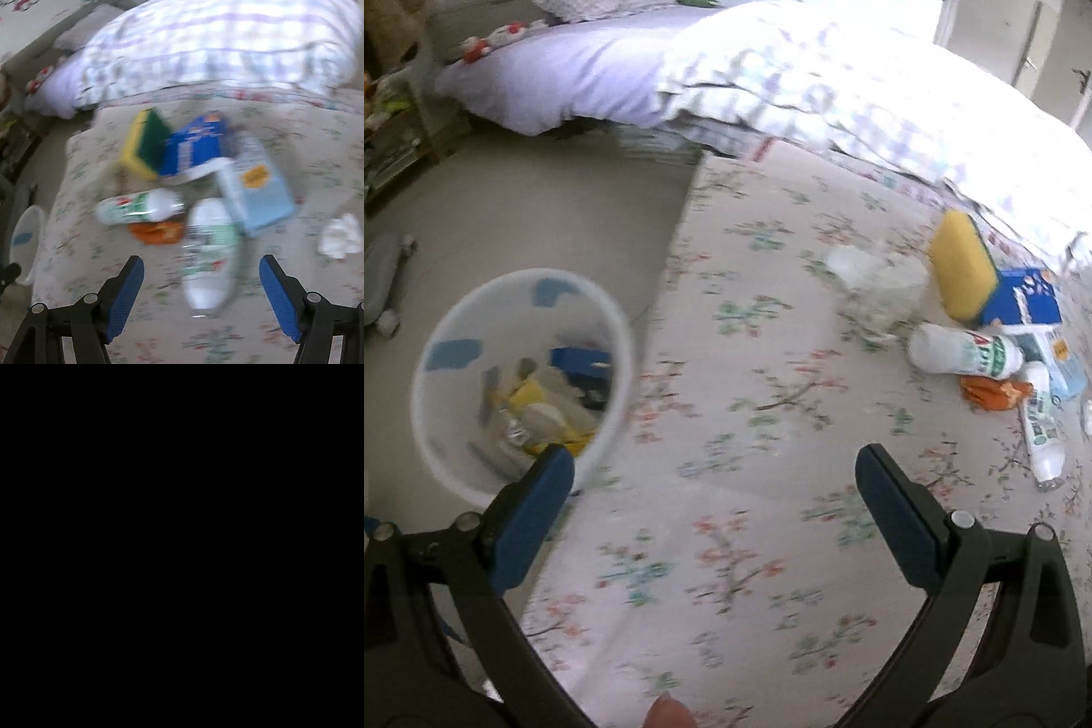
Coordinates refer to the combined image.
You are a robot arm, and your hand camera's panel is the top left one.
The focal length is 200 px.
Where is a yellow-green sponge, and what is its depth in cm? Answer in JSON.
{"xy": [144, 144], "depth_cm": 21.7}
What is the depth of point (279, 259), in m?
0.179
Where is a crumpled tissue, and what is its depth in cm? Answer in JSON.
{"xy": [342, 237], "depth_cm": 15.2}
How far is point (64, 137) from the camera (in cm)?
106.8
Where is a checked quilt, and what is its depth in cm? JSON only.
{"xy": [217, 38], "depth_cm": 20.6}
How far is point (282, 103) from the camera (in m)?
0.256
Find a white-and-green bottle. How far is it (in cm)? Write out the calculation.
Location: (211, 255)
Endpoints: (182, 253), (240, 259)
Span in the image = sqrt((240 - 182)^2 + (259 - 253)^2) = 58 px
Real span ≈ 5.6 cm
Distance = focal length * real span / span in the image = 200 * 5.6 / 58 = 19.3 cm
